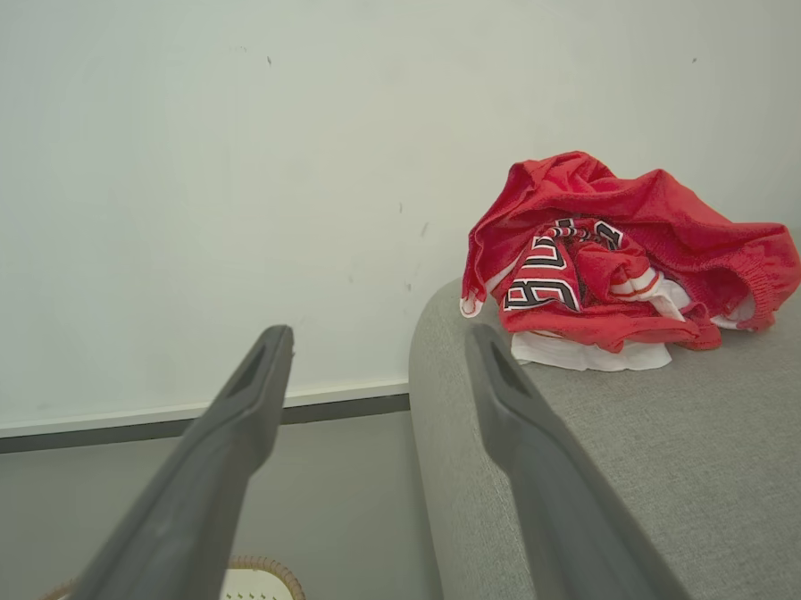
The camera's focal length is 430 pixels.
63 mm: is the clothing at (610, 262) wider than that? Answer in JSON.
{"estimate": true}

Please, the length of the clothing at (610, 262), in mm? Answer in JSON.
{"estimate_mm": 233}

Estimate the distance between the camera and the clothing at (610, 262). Measure in mm. Answer in JSON.
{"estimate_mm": 309}

